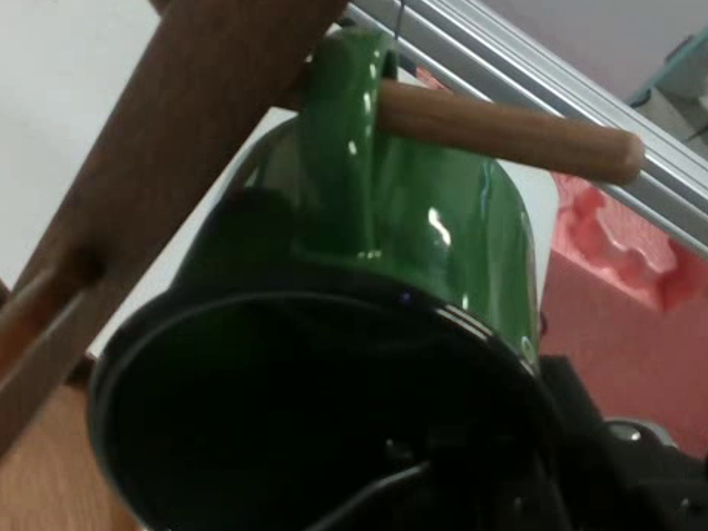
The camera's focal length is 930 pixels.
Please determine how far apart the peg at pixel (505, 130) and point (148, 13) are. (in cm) Taking depth into account, the peg at pixel (505, 130) and point (148, 13) are 47.3 centimeters apart.
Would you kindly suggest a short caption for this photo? Green mug hanging on a wooden peg
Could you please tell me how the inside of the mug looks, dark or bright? Very dark, almost black
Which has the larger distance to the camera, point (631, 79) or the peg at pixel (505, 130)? Of point (631, 79) and the peg at pixel (505, 130), the one farther from the camera is point (631, 79).
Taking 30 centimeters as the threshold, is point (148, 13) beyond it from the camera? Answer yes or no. yes
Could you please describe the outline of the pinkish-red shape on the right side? It has a wavy, scalloped outline.
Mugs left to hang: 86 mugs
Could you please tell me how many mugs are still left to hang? 86 mugs
